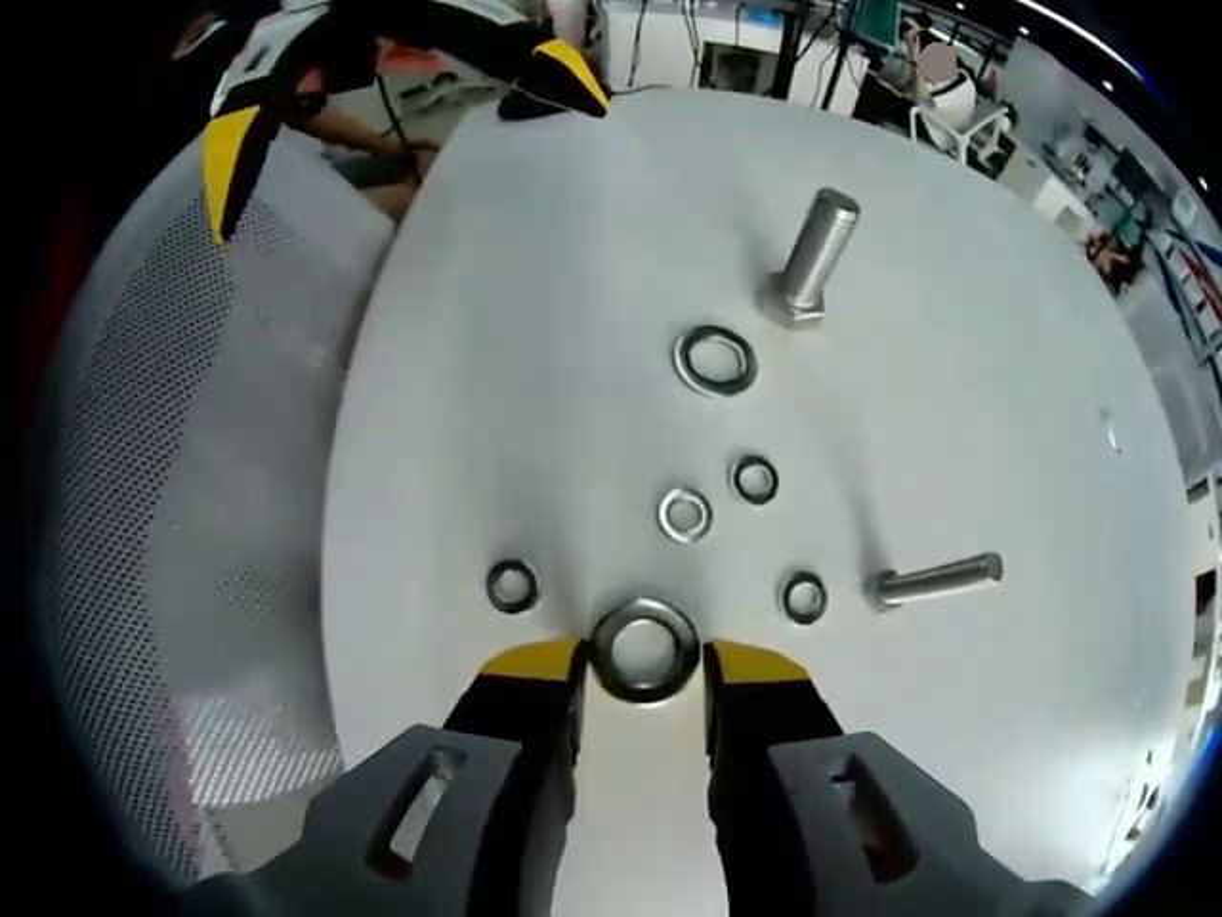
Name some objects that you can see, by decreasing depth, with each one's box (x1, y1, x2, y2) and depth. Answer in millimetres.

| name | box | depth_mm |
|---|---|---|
| silver metal bolt | [762, 187, 861, 329] | 152 |
| silver metal bolt | [869, 552, 1002, 608] | 117 |

